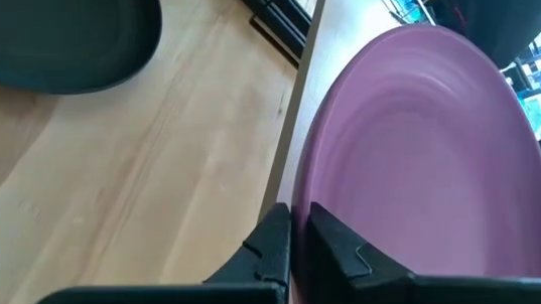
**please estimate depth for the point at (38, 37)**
256 mm

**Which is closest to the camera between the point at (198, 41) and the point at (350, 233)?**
The point at (350, 233)

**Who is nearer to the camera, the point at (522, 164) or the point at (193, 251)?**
The point at (522, 164)

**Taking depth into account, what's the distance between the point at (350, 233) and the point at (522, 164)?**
163 mm

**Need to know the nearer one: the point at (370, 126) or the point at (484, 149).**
The point at (370, 126)

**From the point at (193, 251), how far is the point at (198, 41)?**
233 mm

